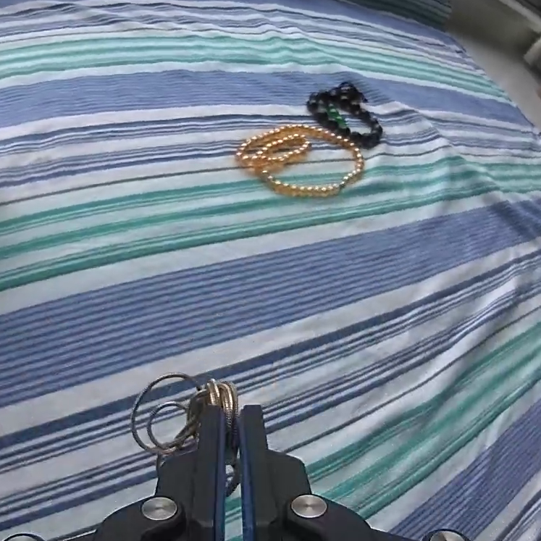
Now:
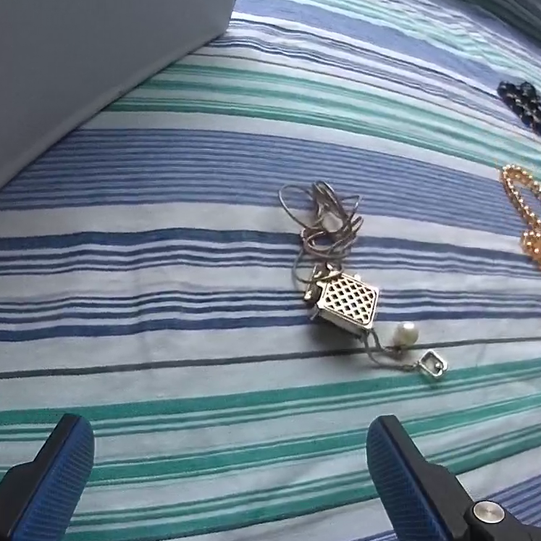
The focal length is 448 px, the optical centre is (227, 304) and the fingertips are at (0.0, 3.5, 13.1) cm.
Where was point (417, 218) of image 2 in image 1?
[177, 352]
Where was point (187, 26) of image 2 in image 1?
out of view
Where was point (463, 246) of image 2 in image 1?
[232, 364]
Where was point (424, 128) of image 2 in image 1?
[193, 217]
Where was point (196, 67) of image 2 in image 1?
out of view
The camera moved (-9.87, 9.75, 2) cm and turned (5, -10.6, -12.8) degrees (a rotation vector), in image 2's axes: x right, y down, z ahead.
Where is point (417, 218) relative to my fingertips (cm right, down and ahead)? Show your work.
Same point in image 1: (177, 352)
Lens distortion: too large to triangulate
Estimated depth ≈ 23.6 cm
Right of the camera ≈ 10.8 cm
Down from the camera ≈ -4.9 cm
Offset = (right, down, depth) - fingertips = (10.8, -4.9, 23.6) - (0.0, 3.5, 13.1) = (10.8, -8.4, 10.5) cm
Between the fingers? no
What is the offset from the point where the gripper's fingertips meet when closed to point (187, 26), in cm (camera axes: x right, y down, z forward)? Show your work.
Same point in image 1: out of view, so can't triangulate
Estimated depth ≈ 23.1 cm
Right of the camera ≈ -2.4 cm
Down from the camera ≈ -16.7 cm
Offset = (right, down, depth) - fingertips = (-2.4, -16.7, 23.1) - (0.0, 3.5, 13.1) = (-2.4, -20.2, 10.0) cm
Between the fingers? no
